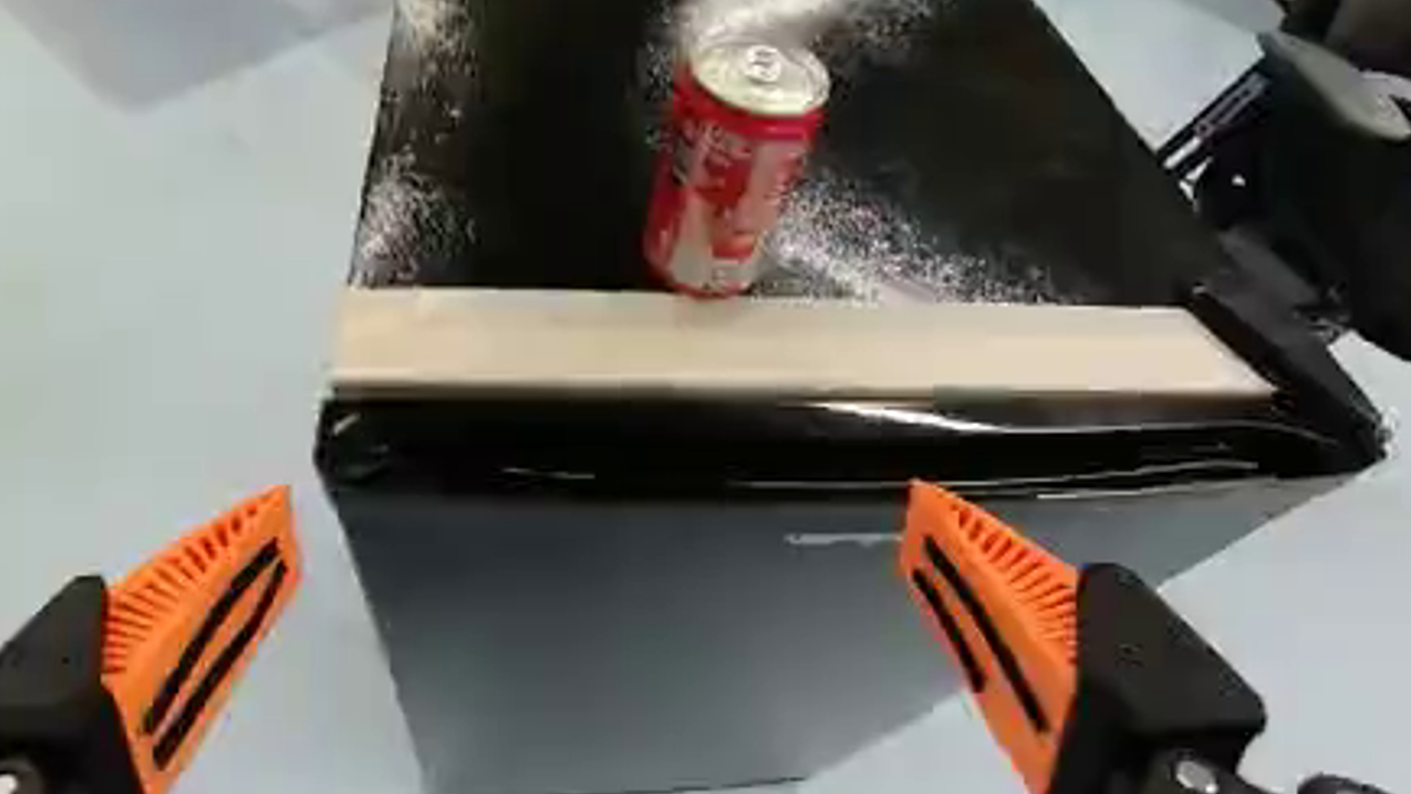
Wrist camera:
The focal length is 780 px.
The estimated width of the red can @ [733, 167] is 5.5 centimetres.
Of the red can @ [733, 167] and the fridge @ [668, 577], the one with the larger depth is the fridge.
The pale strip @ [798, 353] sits 33.7 centimetres from the camera.
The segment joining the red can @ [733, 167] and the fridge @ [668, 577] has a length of 20.0 centimetres.
